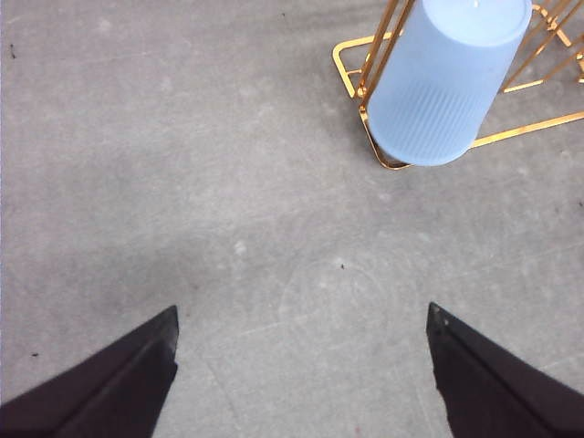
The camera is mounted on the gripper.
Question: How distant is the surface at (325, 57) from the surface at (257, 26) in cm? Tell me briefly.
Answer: Approximately 7.0 centimetres.

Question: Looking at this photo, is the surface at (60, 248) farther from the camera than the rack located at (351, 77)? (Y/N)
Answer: N

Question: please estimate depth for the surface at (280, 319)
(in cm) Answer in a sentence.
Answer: The depth is 30.3 centimetres.

